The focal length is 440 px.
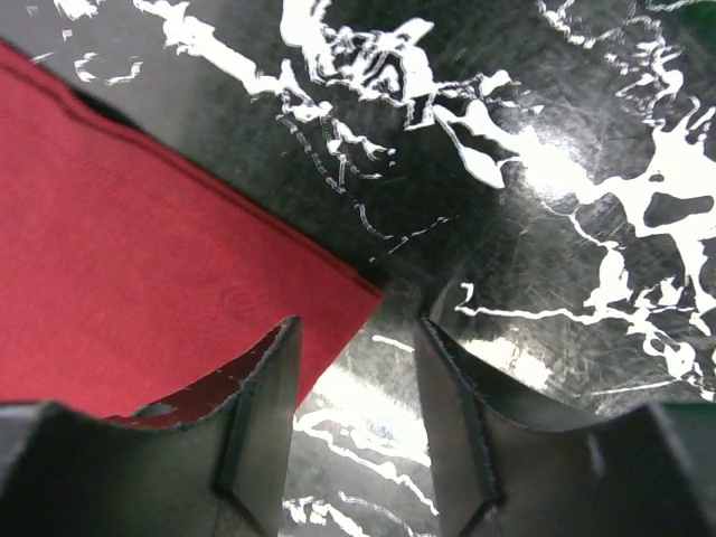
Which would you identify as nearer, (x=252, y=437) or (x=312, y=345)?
(x=252, y=437)

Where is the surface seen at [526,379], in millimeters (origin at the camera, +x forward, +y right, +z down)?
(152, 57, 37)

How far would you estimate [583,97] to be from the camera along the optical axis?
11.7 centimetres

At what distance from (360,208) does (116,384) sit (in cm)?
13.6

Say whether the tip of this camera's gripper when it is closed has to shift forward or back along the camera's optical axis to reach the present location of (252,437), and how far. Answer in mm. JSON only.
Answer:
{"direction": "back", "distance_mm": 63}

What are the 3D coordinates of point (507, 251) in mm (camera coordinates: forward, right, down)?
(137, 45, -7)

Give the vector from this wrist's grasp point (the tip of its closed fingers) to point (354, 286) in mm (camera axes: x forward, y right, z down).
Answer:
(2, -1, -15)

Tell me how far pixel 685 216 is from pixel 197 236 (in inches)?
6.06

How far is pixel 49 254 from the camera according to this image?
0.170 metres

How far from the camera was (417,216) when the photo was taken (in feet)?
0.453

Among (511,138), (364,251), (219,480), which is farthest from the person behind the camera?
(364,251)

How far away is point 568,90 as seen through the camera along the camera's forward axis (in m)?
0.117

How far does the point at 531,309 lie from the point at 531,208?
0.033 meters

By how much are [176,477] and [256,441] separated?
37mm

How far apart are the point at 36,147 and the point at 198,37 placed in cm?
7.5

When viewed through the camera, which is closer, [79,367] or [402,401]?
[402,401]

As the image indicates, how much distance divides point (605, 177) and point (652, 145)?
1.4 cm

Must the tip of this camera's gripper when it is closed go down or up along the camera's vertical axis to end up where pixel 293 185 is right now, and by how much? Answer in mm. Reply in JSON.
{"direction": "up", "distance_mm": 48}

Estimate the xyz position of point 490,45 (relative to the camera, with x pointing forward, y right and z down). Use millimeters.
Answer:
(117, 35, -61)

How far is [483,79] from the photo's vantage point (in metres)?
0.120

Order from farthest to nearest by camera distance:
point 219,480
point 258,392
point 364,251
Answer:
point 364,251 > point 258,392 > point 219,480

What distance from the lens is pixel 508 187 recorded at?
0.130 meters

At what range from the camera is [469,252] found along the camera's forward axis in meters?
0.139

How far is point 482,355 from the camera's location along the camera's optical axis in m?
0.152

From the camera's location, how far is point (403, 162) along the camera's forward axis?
0.133 meters

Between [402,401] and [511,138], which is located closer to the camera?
[511,138]

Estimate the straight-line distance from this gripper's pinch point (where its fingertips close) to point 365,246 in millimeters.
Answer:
29
